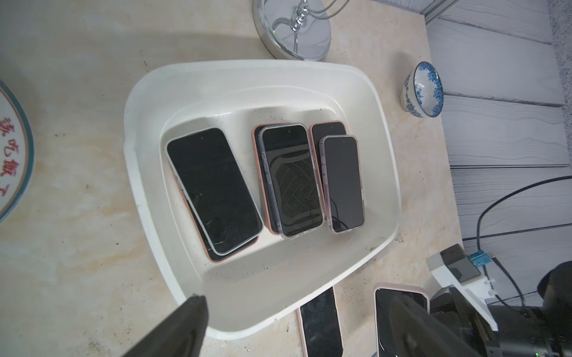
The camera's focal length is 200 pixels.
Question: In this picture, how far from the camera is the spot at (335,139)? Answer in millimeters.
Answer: Around 323 mm.

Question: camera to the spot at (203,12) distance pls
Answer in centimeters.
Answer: 28.1 cm or so.

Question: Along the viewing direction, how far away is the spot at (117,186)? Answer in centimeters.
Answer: Around 22.8 cm.

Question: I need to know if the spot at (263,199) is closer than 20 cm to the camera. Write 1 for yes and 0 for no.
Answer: 0

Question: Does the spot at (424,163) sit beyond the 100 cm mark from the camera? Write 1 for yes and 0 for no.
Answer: 0

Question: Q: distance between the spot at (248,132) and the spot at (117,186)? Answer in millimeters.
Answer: roughly 171 mm

